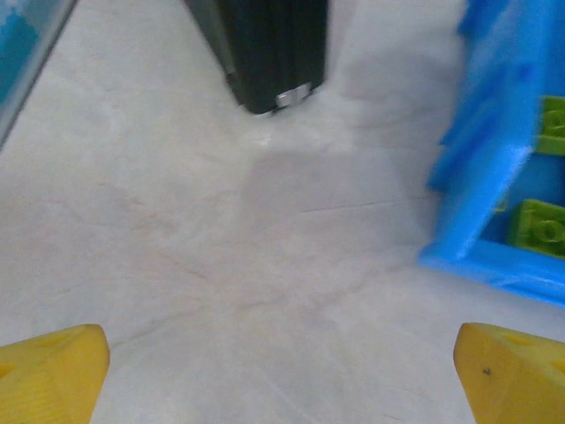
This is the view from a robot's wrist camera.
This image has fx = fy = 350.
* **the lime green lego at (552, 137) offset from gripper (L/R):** 17.2 cm to the right
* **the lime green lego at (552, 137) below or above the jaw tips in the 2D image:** above
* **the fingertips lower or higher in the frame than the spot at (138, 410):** higher
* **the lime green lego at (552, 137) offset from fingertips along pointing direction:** 14.6 cm
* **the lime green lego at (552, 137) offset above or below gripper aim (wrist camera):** 2.1 cm up
